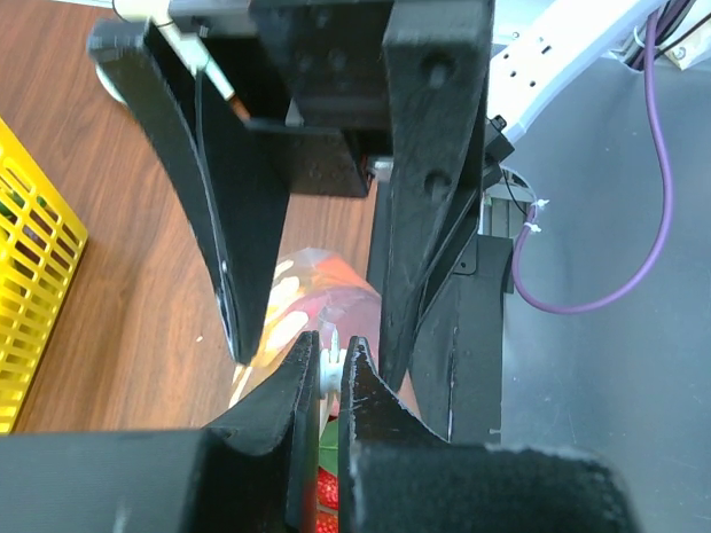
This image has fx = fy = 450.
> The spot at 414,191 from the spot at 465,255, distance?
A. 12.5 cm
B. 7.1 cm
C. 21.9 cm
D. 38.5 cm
D.
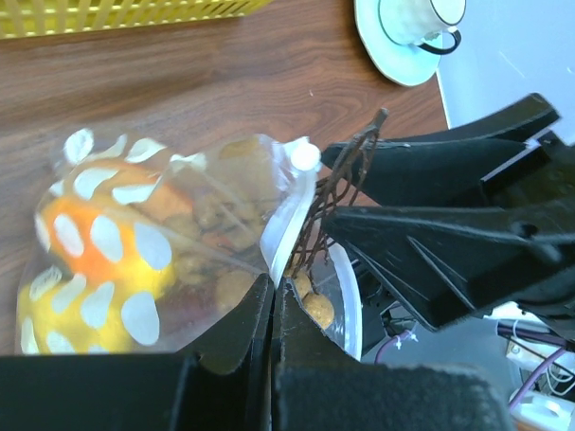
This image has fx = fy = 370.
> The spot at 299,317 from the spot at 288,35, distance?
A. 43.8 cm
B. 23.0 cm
A.
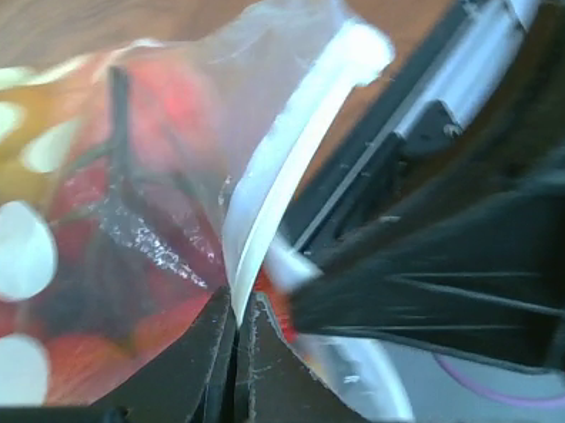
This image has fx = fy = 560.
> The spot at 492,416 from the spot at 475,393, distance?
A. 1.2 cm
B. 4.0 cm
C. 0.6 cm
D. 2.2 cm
B.
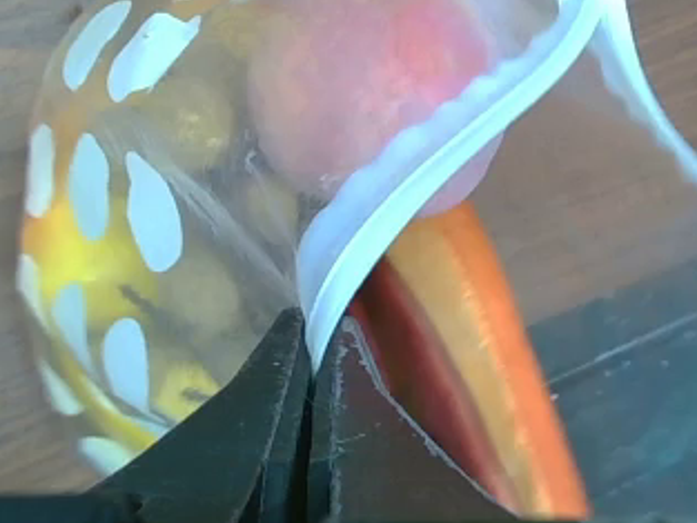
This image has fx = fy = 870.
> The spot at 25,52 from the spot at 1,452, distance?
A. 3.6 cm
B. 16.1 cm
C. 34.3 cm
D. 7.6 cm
B.
